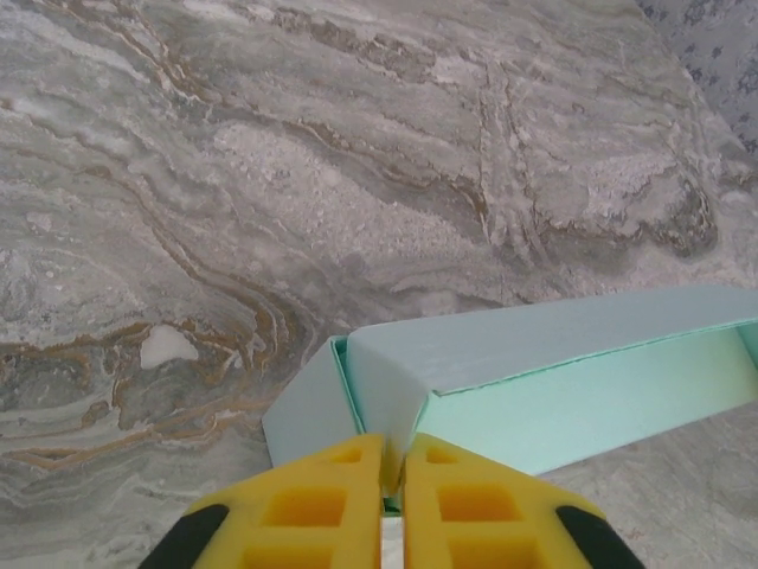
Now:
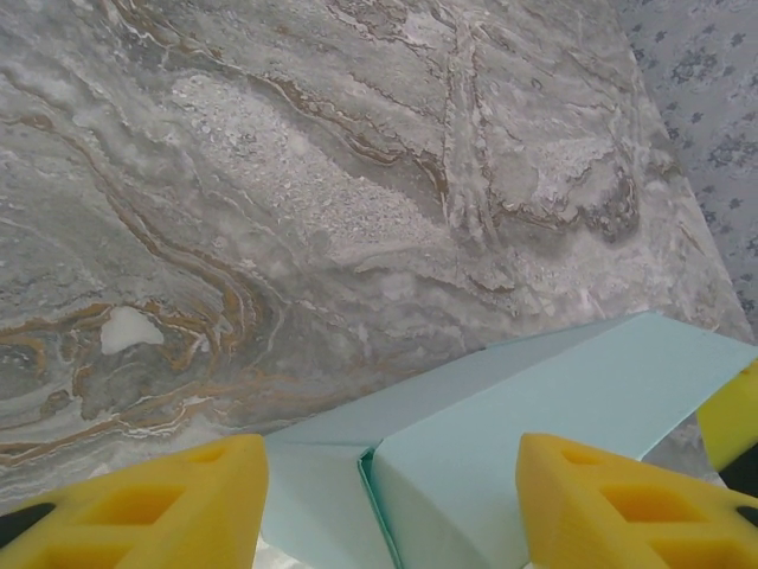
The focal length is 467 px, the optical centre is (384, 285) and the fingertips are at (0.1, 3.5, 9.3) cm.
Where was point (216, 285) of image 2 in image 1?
[250, 305]
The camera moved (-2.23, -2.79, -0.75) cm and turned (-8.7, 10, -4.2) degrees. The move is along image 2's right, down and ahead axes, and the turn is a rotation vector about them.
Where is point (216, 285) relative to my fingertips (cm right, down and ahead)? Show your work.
In image 1: (250, 305)
Lens distortion: small
With the camera's turn undone = (250, 305) rotated by (8.7, -10, 4.2) degrees = (156, 219)
Parallax in y = 219 - 285 = -66 px
Pixels from centre = 219 - 285 = -66 px
Depth = (focal length · move down - pixels from centre · move ahead) / parallax = (467 · (-2.79) - (-66) · (-0.75)) / (-66) = (-1302.93 - 49.5) / (-66) = -1352.43 / (-66) = 20.5 cm
Right of the camera = (x - centre x) · depth / focal length = (216 - 384) · 20.5 / 467 = -7.4 cm
Down from the camera = (y - centre y) · depth / focal length = (285 - 285) · 20.5 / 467 = 0.0 cm
Offset = (right, down, depth) - fingertips = (-7.4, 0.0, 20.5) - (0.1, 3.5, 9.3) = (-7.5, -3.5, 11.2) cm
Between the fingers? no
